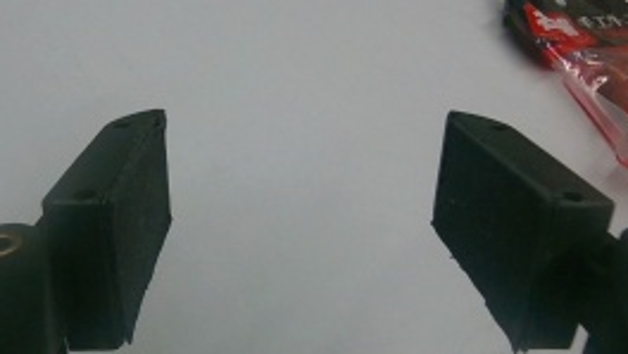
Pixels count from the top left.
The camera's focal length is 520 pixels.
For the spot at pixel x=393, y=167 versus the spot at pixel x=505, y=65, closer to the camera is the spot at pixel x=393, y=167.
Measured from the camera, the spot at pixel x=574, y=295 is 84 millimeters away.
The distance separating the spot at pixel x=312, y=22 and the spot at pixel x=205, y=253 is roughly 155 millimeters.
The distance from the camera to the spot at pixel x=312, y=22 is 285 millimeters.
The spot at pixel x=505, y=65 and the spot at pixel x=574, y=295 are 243 millimeters apart.
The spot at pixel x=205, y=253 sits 186 millimeters from the camera.
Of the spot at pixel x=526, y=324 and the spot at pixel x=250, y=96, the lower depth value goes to the spot at pixel x=526, y=324.
